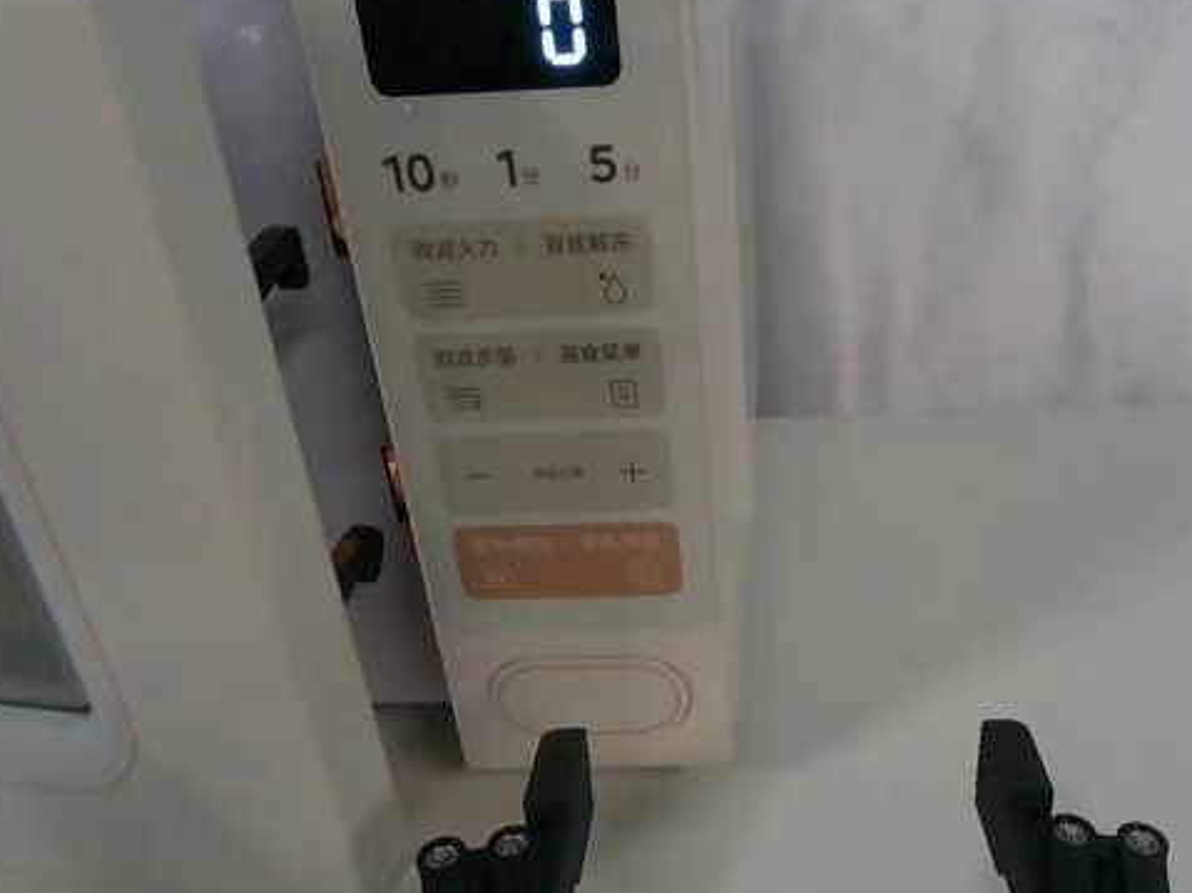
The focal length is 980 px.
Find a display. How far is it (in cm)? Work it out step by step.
Pixel: (454, 31)
Edges: (361, 36), (615, 22)
Size in pixels = √((615 − 361)² + (36 − 22)²) = 254 px
Real size ≈ 5.2 cm
Distance from the camera = focal length × real size ÷ size in pixels = 980 × 5.2 ÷ 254 = 20.1 cm
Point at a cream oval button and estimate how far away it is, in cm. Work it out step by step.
Pixel: (543, 695)
Edges: (491, 695), (688, 695)
Size in pixels = 688 − 491 = 197 px
Real size ≈ 5.6 cm
Distance from the camera = focal length × real size ÷ size in pixels = 980 × 5.6 ÷ 197 = 27.9 cm
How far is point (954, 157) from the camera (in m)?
0.540
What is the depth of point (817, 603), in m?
0.380
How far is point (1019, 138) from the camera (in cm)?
53.6
